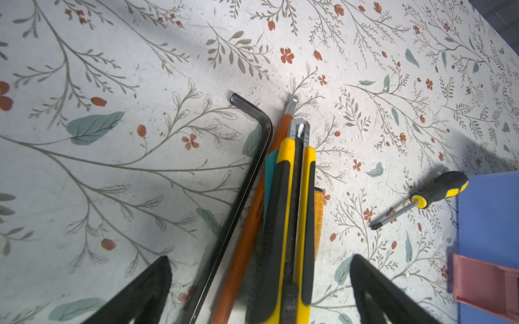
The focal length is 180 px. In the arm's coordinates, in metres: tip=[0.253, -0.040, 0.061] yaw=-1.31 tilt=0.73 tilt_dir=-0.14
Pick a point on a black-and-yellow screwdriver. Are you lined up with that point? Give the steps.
Black-and-yellow screwdriver: pixel (432, 193)
Where the gripper would land if lowered vertically: (237, 246)
Gap right in the image ≈ 0.225 m
Gap up in the image ≈ 0.038 m
Image right, in the arm's axes = (cos(yaw), sin(yaw)) = (cos(-1.31), sin(-1.31)) = (0.258, -0.966)
Image up, in the arm's axes = (-sin(yaw), cos(yaw)) = (0.966, 0.258)
Move = gap right × image right + gap up × image up = 0.225 × (0.258, -0.966) + 0.038 × (0.966, 0.258) = (0.095, -0.208) m
New position = tip + move = (0.253, -0.040) + (0.095, -0.208) = (0.348, -0.248) m
Length of the move = √(0.095² + (-0.208)²) = 0.229 m
Lined up (within 0.02 m)? 0.229 ≥ 0.02, so no
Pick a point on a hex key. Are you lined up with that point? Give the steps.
Hex key: pixel (251, 177)
Where the gripper would land if lowered vertically: (237, 246)
Gap right in the image ≈ 0.011 m
Gap up in the image ≈ 0.049 m
Image right, in the arm's axes = (cos(yaw), sin(yaw)) = (cos(-1.31), sin(-1.31)) = (0.258, -0.966)
Image up, in the arm's axes = (-sin(yaw), cos(yaw)) = (0.966, 0.258)
Move = gap right × image right + gap up × image up = 0.011 × (0.258, -0.966) + 0.049 × (0.966, 0.258) = (0.050, 0.002) m
New position = tip + move = (0.253, -0.040) + (0.050, 0.002) = (0.303, -0.038) m
Length of the move = √(0.050² + 0.002²) = 0.050 m
Lined up (within 0.02 m)? 0.050 ≥ 0.02, so no
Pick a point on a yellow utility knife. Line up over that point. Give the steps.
Yellow utility knife: pixel (295, 210)
Where the gripper would land if lowered vertically: (237, 246)
Gap right in the image ≈ 0.034 m
Gap up in the image ≈ 0.025 m
Image right, in the arm's axes = (cos(yaw), sin(yaw)) = (cos(-1.31), sin(-1.31)) = (0.258, -0.966)
Image up, in the arm's axes = (-sin(yaw), cos(yaw)) = (0.966, 0.258)
Move = gap right × image right + gap up × image up = 0.034 × (0.258, -0.966) + 0.025 × (0.966, 0.258) = (0.033, -0.026) m
New position = tip + move = (0.253, -0.040) + (0.033, -0.026) = (0.286, -0.066) m
Length of the move = √(0.033² + (-0.026)²) = 0.042 m
Lined up before moving (within 0.02 m)? 0.042 ≥ 0.02, so no
